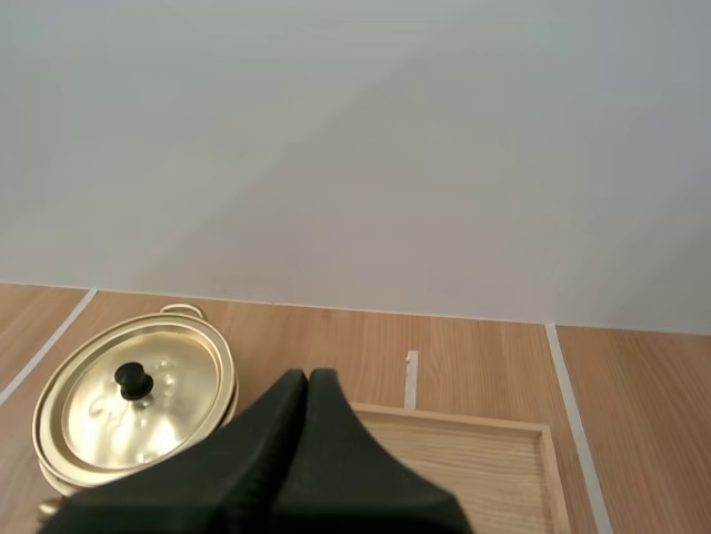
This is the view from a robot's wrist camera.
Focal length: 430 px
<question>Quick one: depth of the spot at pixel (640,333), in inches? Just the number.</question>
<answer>19.9</answer>
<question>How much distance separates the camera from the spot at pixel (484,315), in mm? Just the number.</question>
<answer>531</answer>
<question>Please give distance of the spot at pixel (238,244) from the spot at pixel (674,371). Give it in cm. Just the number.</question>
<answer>50.9</answer>
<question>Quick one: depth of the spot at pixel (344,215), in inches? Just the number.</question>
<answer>18.2</answer>
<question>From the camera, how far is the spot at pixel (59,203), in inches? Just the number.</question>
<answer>20.0</answer>
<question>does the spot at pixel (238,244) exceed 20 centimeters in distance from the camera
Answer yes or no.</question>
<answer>yes</answer>
